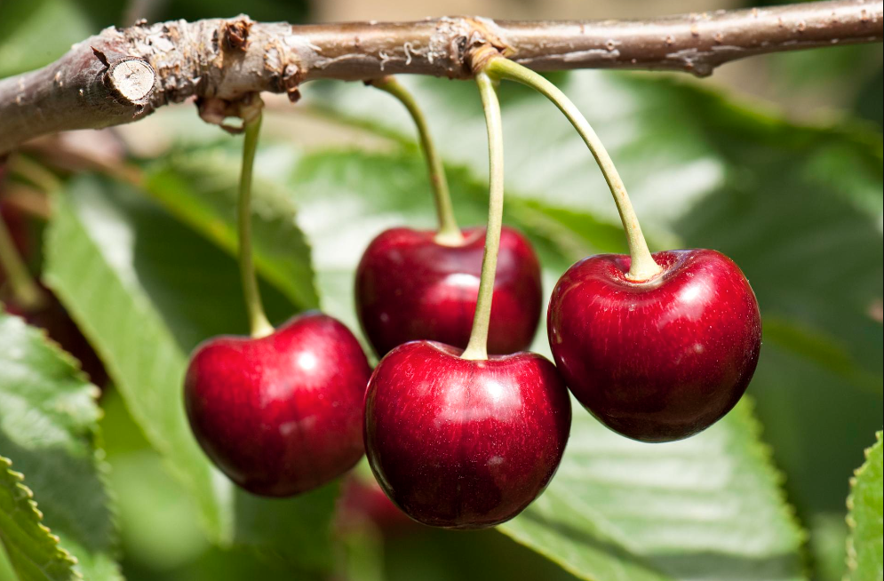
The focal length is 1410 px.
Q1. the red cherry at [656, 342] how wide
Tell me briefly.
A1. Maybe 25 mm.

Q2. The cherry stem at [493, 215] is how far from the camera? Tell me briefly.
A2. Looks like 177 mm.

Q3. Edge to edge, how wide is the cluster of cherries at [478, 396]? Tell me briefly.
A3. Around 71 mm across.

Q4. What does the cherry stem at [493, 215] measure lengthwise? Tell me briefly.
A4. Roughly 35 mm.

